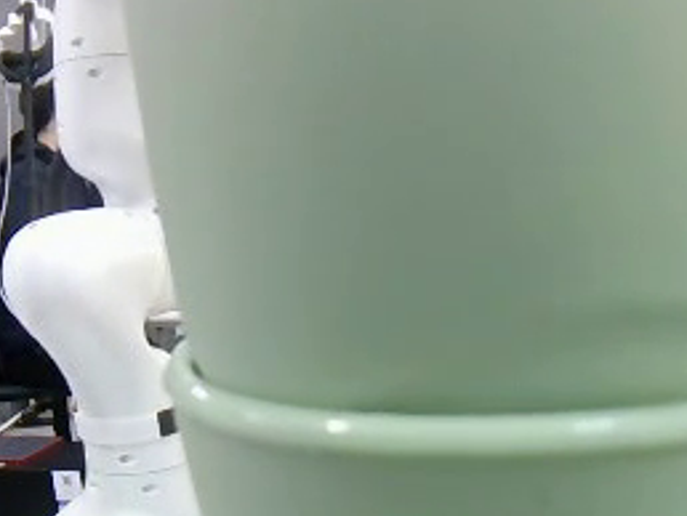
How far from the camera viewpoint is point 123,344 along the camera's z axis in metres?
0.867

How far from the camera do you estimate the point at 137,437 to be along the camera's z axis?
2.973 ft

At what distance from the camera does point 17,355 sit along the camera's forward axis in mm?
2906

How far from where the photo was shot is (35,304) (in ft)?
2.740

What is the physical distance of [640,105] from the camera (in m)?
0.059

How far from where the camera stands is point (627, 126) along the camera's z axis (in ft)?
0.196
